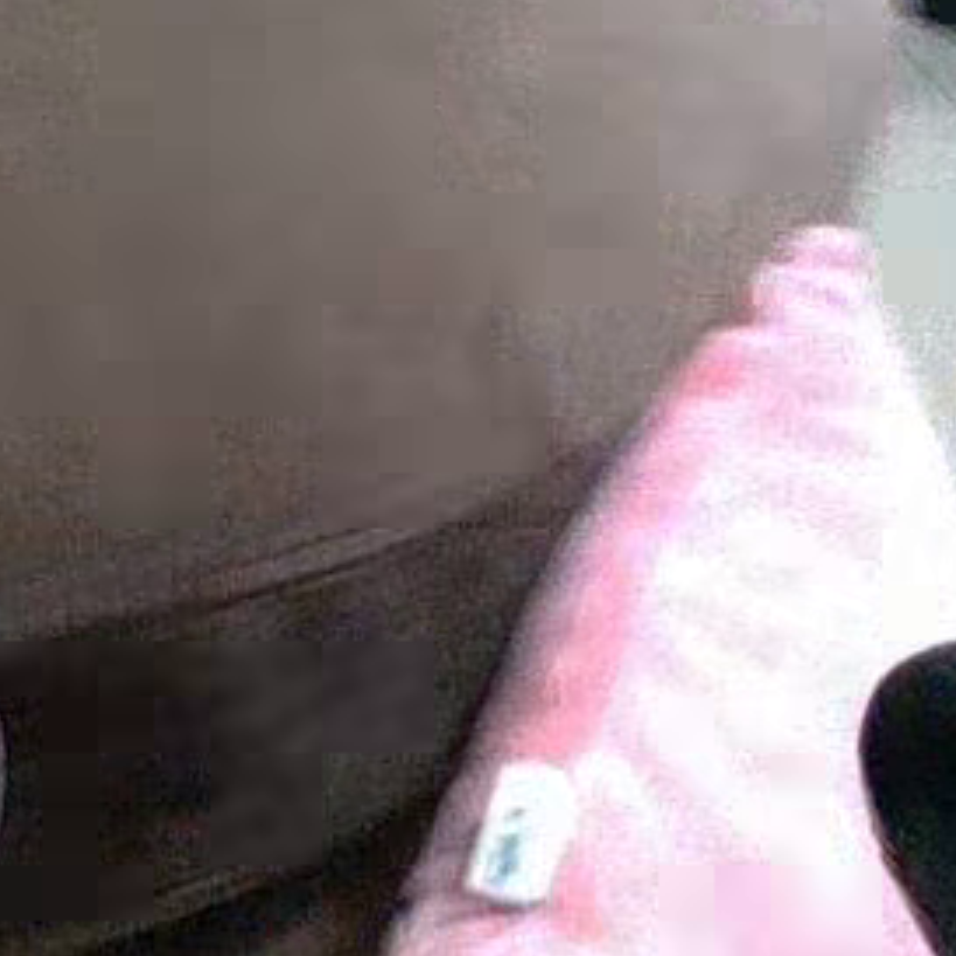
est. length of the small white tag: 3.5 cm
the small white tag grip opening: 2.0 cm
